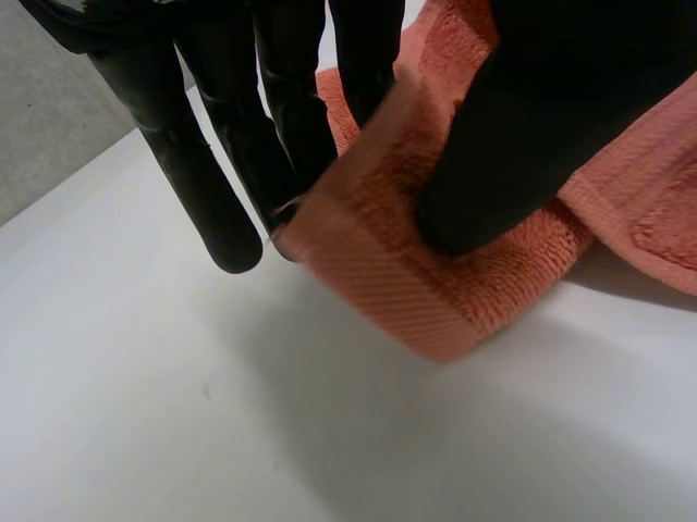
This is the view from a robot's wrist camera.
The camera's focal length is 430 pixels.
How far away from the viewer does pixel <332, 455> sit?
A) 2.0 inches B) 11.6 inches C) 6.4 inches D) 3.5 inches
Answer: C) 6.4 inches
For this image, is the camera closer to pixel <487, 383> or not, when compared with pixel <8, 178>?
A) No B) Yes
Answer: B) Yes
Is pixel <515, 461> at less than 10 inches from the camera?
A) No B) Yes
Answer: B) Yes
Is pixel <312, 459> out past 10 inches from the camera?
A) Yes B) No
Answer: B) No
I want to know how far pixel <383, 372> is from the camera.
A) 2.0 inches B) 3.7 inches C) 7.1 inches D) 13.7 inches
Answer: C) 7.1 inches
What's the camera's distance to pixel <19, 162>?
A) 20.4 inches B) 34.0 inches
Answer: A) 20.4 inches
